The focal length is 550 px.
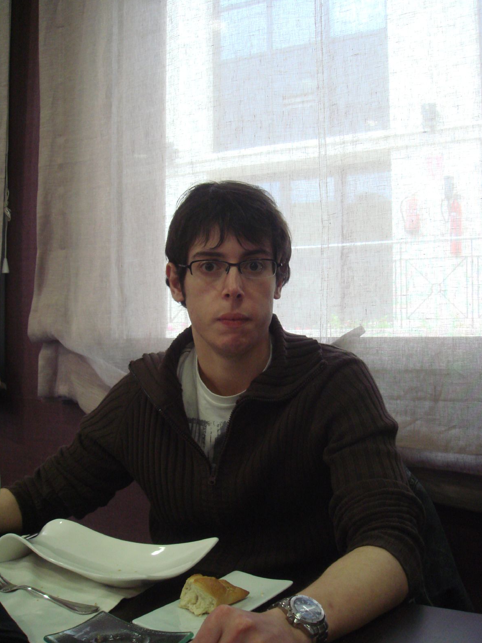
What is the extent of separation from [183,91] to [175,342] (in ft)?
2.89

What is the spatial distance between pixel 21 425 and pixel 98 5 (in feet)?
5.16

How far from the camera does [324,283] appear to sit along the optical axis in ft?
4.67

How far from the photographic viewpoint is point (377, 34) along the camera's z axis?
1.36 m

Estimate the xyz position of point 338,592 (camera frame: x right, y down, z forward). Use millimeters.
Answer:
(121, 338, 678)

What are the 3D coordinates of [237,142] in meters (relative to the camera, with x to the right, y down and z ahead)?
(-0.01, -0.51, 1.57)

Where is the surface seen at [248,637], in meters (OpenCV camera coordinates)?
(0.01, 0.32, 0.56)

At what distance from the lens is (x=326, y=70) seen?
1425 mm

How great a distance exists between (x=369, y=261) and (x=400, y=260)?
0.08 meters

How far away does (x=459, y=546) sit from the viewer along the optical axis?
4.38 feet

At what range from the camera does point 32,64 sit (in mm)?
2158

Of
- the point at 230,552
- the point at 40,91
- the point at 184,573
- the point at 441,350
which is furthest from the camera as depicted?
the point at 40,91

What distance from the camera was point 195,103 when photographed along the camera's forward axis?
65.5 inches

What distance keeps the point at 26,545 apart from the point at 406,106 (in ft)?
4.04

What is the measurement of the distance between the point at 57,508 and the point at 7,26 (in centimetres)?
192

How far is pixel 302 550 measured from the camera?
1.03 meters

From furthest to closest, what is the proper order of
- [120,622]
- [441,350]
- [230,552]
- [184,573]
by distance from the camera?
[441,350] > [230,552] > [184,573] > [120,622]

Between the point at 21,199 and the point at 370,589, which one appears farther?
the point at 21,199

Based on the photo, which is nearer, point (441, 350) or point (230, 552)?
point (230, 552)

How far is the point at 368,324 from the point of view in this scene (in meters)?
1.36

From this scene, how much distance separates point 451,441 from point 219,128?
1067mm

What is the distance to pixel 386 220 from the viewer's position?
134 centimetres

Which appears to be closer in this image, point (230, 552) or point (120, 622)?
point (120, 622)
